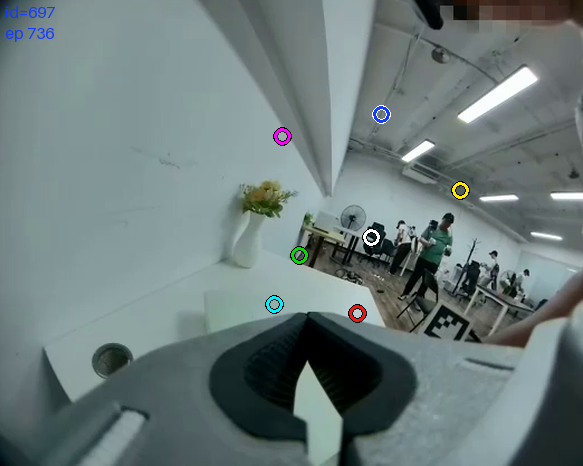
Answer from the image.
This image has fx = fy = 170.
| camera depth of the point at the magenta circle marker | 0.70 m |
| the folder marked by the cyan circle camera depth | 0.44 m |
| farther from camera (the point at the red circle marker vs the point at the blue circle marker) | the point at the blue circle marker |
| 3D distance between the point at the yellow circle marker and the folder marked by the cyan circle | 6.08 m |
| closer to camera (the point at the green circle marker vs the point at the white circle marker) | the point at the green circle marker |
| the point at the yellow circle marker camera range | 3.53 m |
